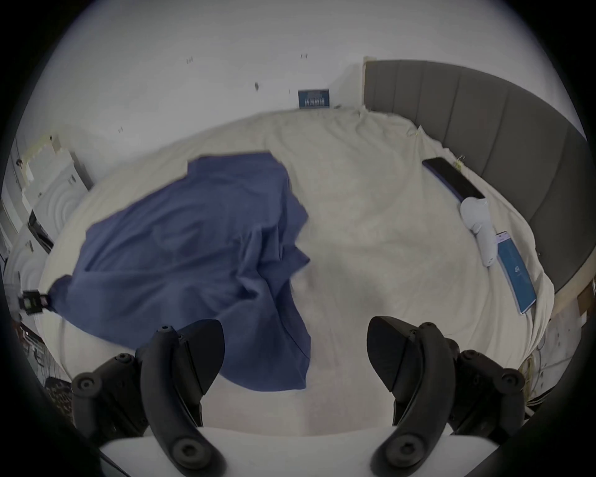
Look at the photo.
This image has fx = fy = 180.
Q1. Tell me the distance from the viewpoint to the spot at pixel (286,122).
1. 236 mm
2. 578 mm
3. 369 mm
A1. 2

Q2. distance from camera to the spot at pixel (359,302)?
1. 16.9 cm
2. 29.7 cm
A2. 1

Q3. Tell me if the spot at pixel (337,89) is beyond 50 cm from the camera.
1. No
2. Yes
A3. 2

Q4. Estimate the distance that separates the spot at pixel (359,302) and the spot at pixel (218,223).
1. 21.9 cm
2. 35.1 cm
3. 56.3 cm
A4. 1

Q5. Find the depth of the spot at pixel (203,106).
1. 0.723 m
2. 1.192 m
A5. 1

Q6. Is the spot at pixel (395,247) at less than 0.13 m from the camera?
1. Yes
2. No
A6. 2

